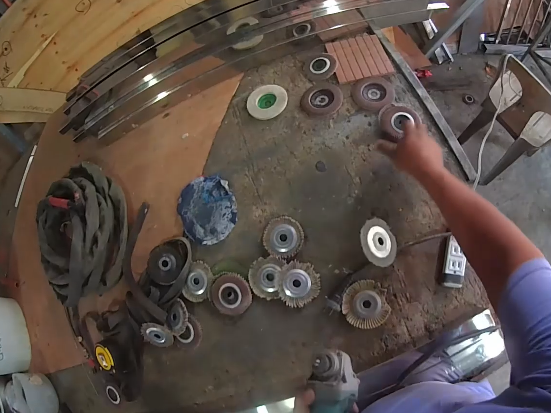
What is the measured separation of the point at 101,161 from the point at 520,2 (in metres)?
2.398

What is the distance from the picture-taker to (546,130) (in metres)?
0.875

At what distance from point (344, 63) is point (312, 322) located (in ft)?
1.938

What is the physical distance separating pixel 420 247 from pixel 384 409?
1.071 feet

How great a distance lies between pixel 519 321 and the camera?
0.204 metres

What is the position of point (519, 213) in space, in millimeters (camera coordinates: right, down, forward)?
(1223, 30, 1140)

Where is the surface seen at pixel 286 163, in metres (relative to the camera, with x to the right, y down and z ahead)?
(0.023, -0.092, 0.636)

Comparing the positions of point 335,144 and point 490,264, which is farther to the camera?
point 335,144

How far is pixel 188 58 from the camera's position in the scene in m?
0.653

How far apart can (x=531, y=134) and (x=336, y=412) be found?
1262mm

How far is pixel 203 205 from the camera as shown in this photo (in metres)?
0.635

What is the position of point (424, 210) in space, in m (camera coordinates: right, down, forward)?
(0.298, 0.007, 0.547)

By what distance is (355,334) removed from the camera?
20.36 inches

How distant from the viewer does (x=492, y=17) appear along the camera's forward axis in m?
1.224

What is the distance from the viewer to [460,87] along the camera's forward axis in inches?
54.56

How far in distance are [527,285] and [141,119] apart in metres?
0.906

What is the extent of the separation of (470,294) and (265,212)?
17.92 inches

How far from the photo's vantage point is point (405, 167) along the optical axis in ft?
1.551

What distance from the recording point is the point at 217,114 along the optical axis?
705 mm
